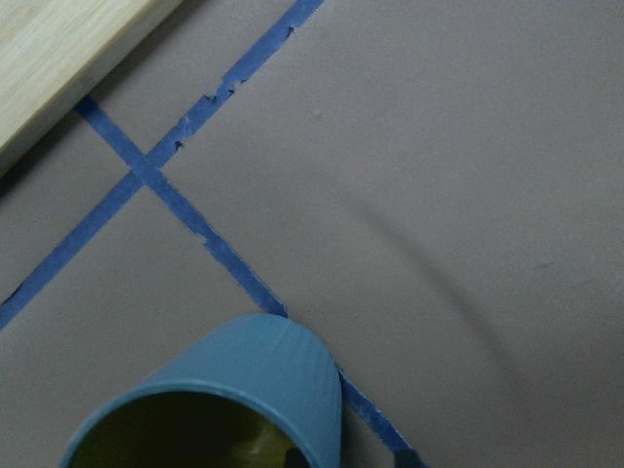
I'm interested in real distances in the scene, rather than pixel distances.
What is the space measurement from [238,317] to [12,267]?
0.121 metres

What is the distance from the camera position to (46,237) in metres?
0.227

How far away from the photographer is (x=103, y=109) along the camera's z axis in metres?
0.222

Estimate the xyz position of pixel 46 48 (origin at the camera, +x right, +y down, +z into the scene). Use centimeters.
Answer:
(-12.5, -8.6, 21.0)

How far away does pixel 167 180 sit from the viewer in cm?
22.0

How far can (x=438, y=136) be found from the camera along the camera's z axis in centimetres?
20.8

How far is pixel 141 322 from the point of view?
224mm

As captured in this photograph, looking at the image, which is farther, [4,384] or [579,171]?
[4,384]

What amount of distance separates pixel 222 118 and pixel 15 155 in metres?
0.106

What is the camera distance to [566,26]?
0.660 ft

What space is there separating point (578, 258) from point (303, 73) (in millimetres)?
152

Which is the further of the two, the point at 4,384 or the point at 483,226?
the point at 4,384

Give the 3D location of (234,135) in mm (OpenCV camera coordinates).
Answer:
(-38, -47, 217)

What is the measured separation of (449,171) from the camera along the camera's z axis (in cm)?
20.8

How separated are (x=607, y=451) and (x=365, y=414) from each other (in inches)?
4.37

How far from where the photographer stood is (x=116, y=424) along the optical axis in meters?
0.166

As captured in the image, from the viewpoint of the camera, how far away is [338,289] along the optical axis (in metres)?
0.214

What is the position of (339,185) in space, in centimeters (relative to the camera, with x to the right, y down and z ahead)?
(1.3, -2.2, 21.3)

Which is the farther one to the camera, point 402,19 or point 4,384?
point 4,384

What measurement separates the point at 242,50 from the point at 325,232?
0.313 feet

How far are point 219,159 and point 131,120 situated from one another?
4.9 cm
